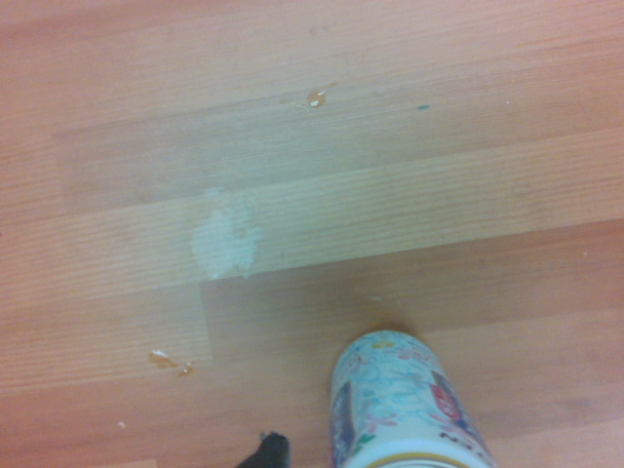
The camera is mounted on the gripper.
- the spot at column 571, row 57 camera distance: 294 millimetres
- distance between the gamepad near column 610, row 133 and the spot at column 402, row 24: not in view
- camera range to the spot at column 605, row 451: 300 millimetres
